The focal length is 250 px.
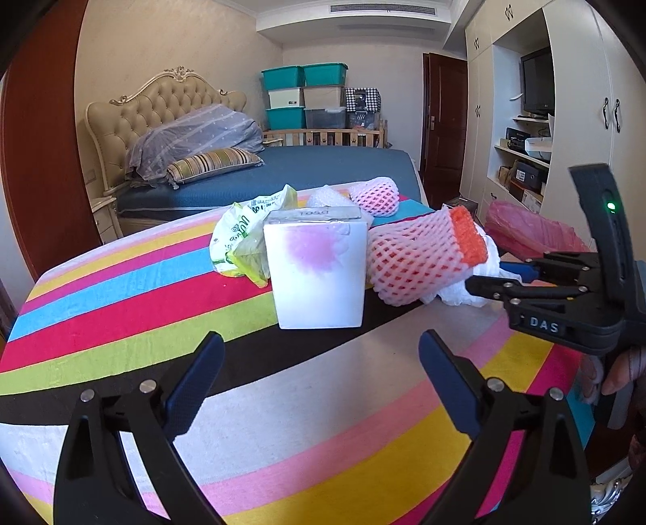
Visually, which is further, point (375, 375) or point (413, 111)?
point (413, 111)

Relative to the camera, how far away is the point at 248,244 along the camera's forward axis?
0.199m

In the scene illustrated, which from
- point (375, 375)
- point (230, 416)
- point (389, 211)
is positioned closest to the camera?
point (230, 416)

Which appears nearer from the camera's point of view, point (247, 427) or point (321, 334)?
point (247, 427)

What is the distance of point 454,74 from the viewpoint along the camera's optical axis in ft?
8.133

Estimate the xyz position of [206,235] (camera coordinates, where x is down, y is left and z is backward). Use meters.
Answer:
(-0.044, 0.172, -0.341)

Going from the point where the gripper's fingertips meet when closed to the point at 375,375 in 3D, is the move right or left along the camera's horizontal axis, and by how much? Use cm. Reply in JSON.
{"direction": "right", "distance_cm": 3.7}

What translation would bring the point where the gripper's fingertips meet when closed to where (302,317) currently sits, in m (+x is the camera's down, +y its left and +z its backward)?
(0.005, 0.015, -0.057)

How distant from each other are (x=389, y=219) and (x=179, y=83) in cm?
244.0

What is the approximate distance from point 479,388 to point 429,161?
158.93 inches

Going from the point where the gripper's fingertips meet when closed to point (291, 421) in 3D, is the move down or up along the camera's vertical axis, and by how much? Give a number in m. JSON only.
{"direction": "down", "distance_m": 0.063}

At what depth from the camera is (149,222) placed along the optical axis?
4.142 feet

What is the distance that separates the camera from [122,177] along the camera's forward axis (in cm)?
130.9

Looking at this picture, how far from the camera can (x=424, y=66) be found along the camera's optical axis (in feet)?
8.716

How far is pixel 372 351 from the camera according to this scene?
6.97 inches

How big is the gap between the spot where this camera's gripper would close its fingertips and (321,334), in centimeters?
6.6

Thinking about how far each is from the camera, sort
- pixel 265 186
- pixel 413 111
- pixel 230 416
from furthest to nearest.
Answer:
pixel 413 111
pixel 265 186
pixel 230 416

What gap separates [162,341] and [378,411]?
0.604ft

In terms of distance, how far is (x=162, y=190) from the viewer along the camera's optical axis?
117.8 centimetres

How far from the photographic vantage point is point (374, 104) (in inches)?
104.66

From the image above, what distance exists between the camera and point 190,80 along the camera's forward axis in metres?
1.654

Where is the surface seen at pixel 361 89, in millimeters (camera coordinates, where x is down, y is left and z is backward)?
(-2252, -492, -2571)

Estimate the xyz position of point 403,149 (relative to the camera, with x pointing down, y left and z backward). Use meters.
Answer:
(-1.883, -1.322, -3.586)

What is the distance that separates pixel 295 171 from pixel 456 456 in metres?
1.307

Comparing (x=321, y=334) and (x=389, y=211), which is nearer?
(x=321, y=334)

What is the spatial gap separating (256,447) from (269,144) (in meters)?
3.443

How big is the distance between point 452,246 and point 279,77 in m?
3.702
